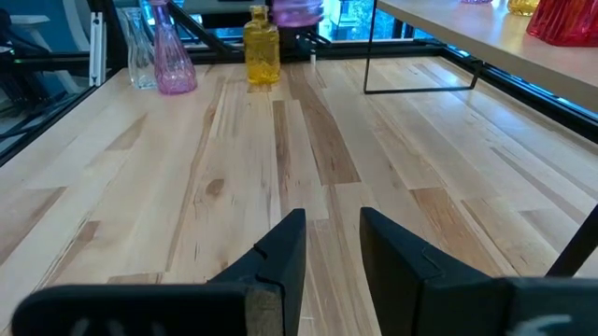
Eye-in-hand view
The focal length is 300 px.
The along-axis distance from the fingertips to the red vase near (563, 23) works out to 14.0 centimetres.
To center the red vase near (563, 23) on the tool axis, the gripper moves 17.2 centimetres to the right and 7.7 centimetres up.
